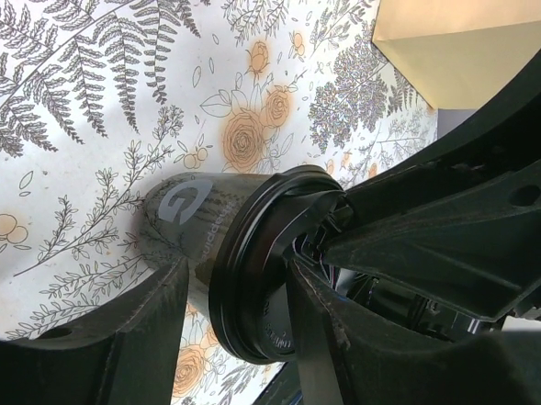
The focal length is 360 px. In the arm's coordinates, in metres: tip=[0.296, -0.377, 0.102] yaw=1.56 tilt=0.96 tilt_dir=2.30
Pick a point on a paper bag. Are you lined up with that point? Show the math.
Paper bag: pixel (458, 50)
Going straight down, the gripper lands at: (236, 267)
Error right in the image ~ 0.290 m
Error up in the image ~ 0.118 m
Image right, in the arm's axes = (cos(yaw), sin(yaw)) = (cos(1.56), sin(1.56)) = (0.011, 1.000)
Image up, in the arm's axes = (-sin(yaw), cos(yaw)) = (-1.000, 0.011)
Move = error right * image right + error up * image up = 0.290 * (0.011, 1.000) + 0.118 * (-1.000, 0.011) = (-0.115, 0.291) m
New position = tip + move = (0.296, -0.377) + (-0.115, 0.291) = (0.181, -0.086) m
Length of the move = sqrt((-0.115)**2 + 0.291**2) = 0.313 m
Lined up (within 0.02 m)? 0.313 >= 0.02, so no
